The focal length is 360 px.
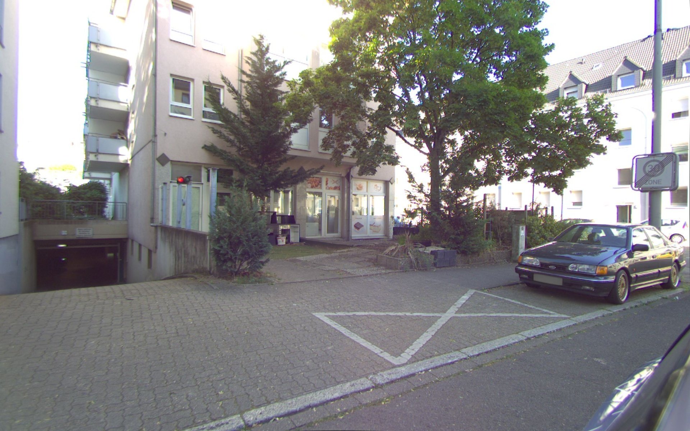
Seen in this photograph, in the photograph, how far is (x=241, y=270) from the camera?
25.0ft

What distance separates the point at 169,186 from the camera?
43.1 ft

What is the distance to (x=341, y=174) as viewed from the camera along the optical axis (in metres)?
17.8

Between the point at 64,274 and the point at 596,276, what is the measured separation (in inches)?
1156

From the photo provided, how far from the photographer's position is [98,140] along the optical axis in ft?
60.0

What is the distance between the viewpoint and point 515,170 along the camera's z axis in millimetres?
15386

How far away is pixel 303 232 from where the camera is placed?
16.5 meters

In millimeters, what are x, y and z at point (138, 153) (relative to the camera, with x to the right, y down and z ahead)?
(-9341, -2554, 16485)

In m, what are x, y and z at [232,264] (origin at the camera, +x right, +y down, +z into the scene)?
(-2.27, 1.08, 7.50)

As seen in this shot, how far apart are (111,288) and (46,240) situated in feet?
13.8

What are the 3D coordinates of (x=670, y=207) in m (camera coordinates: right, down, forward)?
(23.82, -0.28, 25.73)

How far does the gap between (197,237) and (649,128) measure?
32.9 m

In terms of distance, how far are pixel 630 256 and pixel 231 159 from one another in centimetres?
1080

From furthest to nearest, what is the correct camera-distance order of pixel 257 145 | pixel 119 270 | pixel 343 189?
pixel 119 270 → pixel 343 189 → pixel 257 145

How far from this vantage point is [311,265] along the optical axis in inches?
358

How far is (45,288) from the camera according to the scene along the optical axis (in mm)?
19850

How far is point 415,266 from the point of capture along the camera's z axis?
886 centimetres

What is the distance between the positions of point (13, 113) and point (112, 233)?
7.76 meters

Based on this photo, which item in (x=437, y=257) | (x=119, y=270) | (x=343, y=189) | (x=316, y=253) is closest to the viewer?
(x=437, y=257)

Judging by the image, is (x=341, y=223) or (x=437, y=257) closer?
(x=437, y=257)

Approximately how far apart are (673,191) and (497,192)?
43.7 feet

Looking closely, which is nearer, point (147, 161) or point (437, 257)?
point (437, 257)
